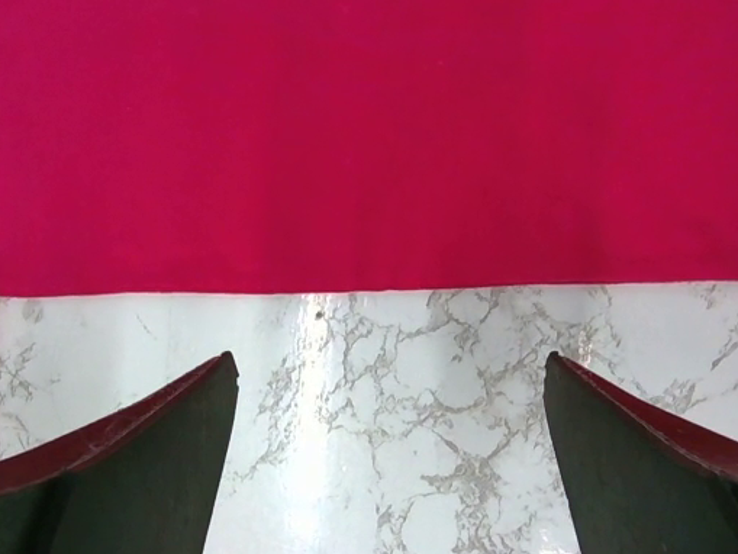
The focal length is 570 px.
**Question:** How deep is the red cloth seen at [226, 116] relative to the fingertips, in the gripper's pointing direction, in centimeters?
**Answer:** 15.3 centimeters.

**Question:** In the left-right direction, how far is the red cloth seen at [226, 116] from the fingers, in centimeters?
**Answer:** Left 7.6 centimeters.

